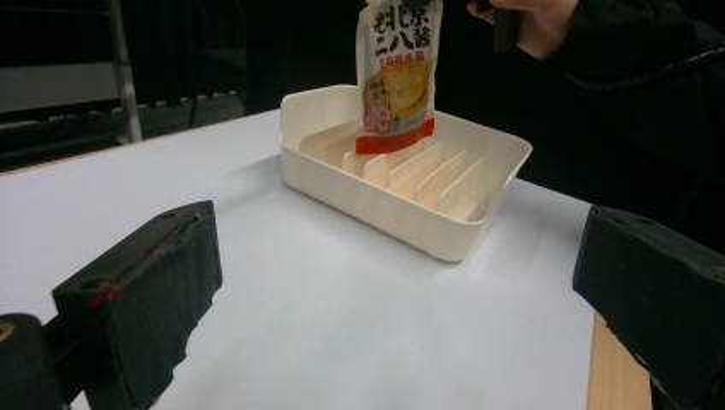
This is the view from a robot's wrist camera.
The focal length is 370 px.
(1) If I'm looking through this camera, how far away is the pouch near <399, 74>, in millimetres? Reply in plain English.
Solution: Relative to the camera, the pouch near <399, 74> sits at a depth of 324 millimeters.
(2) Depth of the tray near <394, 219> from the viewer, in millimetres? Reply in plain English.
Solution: Relative to the camera, the tray near <394, 219> sits at a depth of 334 millimeters.
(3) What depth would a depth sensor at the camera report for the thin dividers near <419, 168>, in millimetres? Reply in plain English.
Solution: From the lens, the thin dividers near <419, 168> is about 379 millimeters away.
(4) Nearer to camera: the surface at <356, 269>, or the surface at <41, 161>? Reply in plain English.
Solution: Between the surface at <41, 161> and the surface at <356, 269>, the nearer to the camera turns out to be the surface at <356, 269>.
